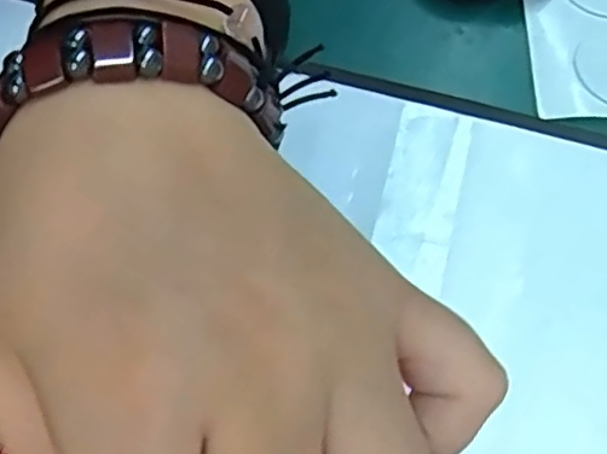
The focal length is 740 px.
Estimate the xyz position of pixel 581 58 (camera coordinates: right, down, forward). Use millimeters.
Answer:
(97, -60, 262)

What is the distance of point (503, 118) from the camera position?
0.254m

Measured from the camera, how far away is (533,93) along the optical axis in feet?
0.841

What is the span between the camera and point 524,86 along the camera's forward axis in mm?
258

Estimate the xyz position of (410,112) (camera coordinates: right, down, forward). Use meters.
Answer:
(0.037, -0.040, 0.256)

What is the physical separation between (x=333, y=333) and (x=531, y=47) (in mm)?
182

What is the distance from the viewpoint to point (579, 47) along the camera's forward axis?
26.3 centimetres

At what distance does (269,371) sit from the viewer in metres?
0.113

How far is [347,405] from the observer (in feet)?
0.390

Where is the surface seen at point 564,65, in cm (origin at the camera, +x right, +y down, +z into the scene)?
(9.1, -5.7, 26.0)

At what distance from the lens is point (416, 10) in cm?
27.7

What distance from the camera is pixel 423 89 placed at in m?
0.256

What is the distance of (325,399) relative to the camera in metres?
0.118

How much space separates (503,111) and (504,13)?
44 millimetres

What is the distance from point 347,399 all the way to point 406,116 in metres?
0.155
